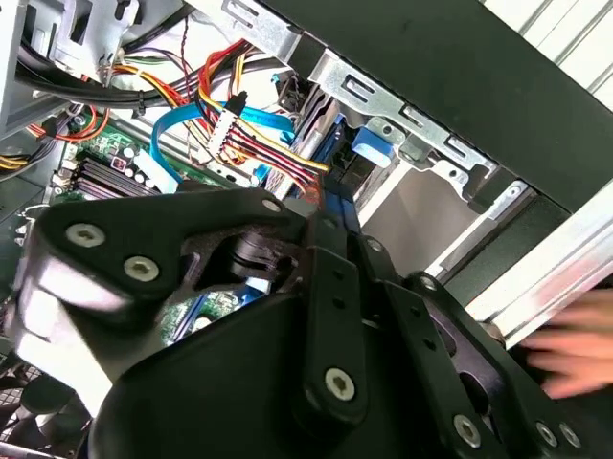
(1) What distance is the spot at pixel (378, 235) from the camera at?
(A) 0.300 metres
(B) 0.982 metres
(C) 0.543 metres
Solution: A
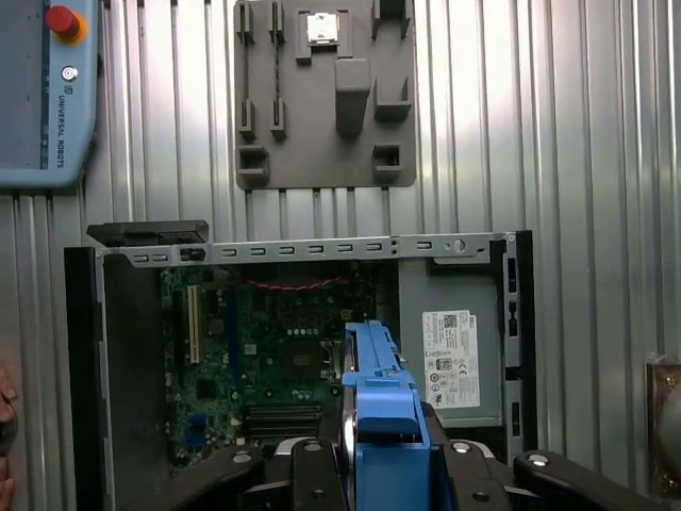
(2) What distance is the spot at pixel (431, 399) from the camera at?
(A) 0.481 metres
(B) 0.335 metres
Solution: B
